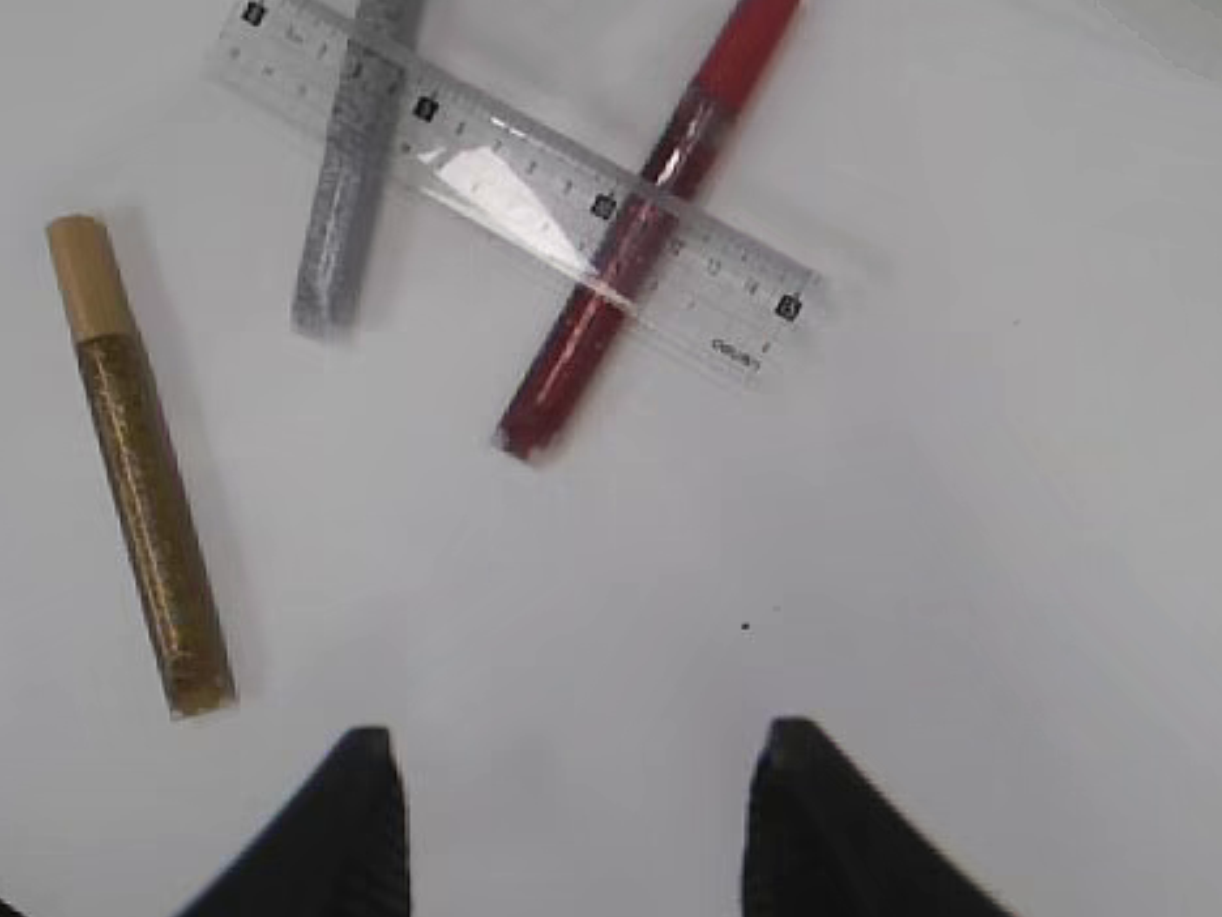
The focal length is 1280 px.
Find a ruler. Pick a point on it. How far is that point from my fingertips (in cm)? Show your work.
Where the fingertips would meet: pixel (568, 761), depth ≈ 12.1 cm
Ruler: pixel (721, 304), depth ≈ 29.9 cm
Ahead = object depth − fingertip depth = 29.9 − 12.1 = 17.8 cm
Right of the fingertips ≈ 3.4 cm
Down from the fingertips ≈ -6.9 cm
Total distance = √(ahead² + right² + down²) = √(17.8² + 3.4² + (-6.9)²) = 19.4 cm
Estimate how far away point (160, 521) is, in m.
0.32
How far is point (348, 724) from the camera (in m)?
0.33
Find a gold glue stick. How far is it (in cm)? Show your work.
Location: (142, 468)
Edges: (75, 217), (206, 712)
Apparent size = √((206 − 75)² + (712 − 217)²) = 512 px
Physical size ≈ 12.9 cm
Distance = focal length × physical size ÷ apparent size = 1280 × 12.9 ÷ 512 = 32.2 cm
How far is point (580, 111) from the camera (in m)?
0.32
